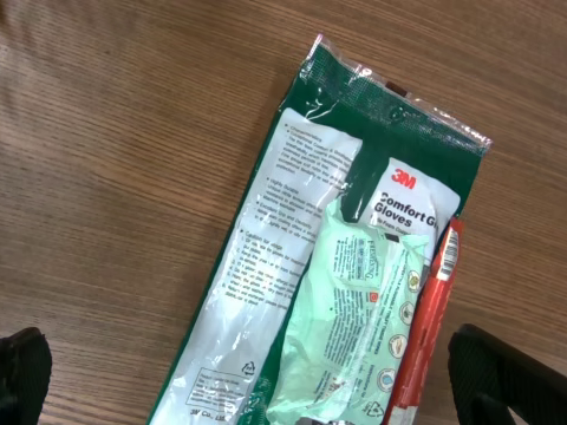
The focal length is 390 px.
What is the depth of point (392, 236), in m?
0.22
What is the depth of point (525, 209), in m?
0.27
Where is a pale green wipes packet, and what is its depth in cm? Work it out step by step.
Location: (347, 331)
Edge pixels: (294, 308), (406, 341)
Span in pixels = √((406 - 294)² + (341 - 308)²) = 117 px
Physical span ≈ 6.3 cm
Depth = focal length × physical span / span in pixels = 390 × 6.3 / 117 = 21.0 cm
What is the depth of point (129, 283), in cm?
22.3
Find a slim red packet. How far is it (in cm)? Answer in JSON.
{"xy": [434, 299], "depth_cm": 23.6}
